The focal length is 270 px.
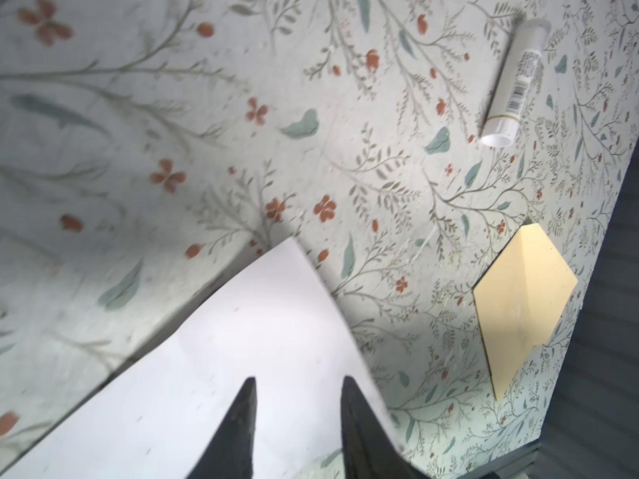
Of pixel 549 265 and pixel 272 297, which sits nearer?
pixel 272 297

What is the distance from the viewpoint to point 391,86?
0.190 meters

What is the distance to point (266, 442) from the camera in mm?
178

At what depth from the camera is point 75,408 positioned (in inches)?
4.57

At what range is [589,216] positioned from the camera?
1.599ft

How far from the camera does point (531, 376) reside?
1.580 feet

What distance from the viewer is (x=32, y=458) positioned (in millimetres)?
110

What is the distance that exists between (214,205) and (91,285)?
64mm

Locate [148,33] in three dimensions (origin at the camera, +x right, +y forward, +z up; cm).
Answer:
(-7.2, 10.8, 8.1)

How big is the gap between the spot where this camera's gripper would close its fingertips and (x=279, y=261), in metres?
0.076

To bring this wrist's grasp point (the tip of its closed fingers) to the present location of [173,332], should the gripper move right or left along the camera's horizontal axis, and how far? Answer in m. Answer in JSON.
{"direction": "left", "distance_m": 0.069}

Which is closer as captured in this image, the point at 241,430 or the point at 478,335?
the point at 241,430

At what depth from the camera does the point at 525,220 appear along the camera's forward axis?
1.155ft

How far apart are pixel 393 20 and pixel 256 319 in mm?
199

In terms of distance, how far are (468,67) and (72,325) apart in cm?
31.2

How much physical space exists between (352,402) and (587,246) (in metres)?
0.631

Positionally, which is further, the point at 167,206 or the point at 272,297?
the point at 272,297

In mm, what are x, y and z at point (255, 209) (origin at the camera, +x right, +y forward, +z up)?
(-37, 150, 16)

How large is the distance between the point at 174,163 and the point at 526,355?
53.6 cm

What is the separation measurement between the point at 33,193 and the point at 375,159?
18.3 centimetres

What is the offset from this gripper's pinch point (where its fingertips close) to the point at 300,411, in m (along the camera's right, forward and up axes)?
(-0.005, 0.089, -0.059)

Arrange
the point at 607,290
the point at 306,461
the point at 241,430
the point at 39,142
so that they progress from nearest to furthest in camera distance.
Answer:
1. the point at 241,430
2. the point at 39,142
3. the point at 306,461
4. the point at 607,290

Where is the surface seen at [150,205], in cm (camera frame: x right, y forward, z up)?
(-7.9, 11.9, 1.5)

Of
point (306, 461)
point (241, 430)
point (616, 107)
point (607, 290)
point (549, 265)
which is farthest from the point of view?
point (607, 290)

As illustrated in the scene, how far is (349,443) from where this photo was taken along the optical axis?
8.2cm

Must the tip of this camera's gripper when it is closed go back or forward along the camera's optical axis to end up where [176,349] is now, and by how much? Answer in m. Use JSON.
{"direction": "forward", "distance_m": 0.042}

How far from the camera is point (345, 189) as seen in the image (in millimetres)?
183
